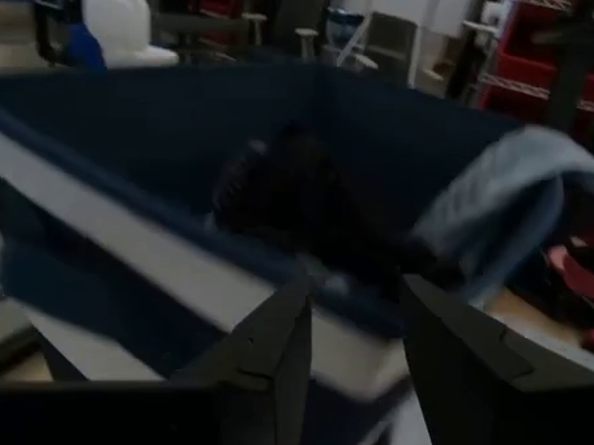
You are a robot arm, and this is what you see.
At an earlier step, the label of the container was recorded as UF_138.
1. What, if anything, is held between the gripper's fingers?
Nothing appears to be held between the gripper's fingers.
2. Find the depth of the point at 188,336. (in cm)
roughly 18.6 cm
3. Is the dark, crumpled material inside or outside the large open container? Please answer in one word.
Inside
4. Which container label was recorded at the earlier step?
The container label recorded at the earlier step was UF_138.
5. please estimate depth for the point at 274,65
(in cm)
roughly 44.9 cm
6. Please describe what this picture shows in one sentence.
A dim, blurry view past two dark gripper fingers shows a dark blue and white open container with dark, fabric-like items inside, in a cluttered room.
